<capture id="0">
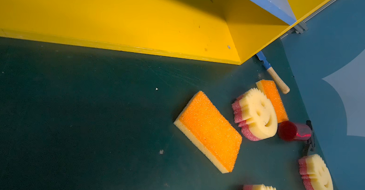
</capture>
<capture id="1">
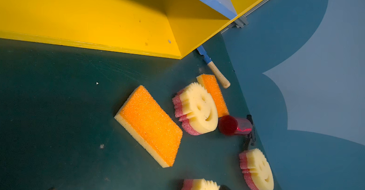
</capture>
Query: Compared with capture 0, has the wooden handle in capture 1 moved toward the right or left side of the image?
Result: left
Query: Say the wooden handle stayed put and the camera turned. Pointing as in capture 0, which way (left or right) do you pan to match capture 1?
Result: right
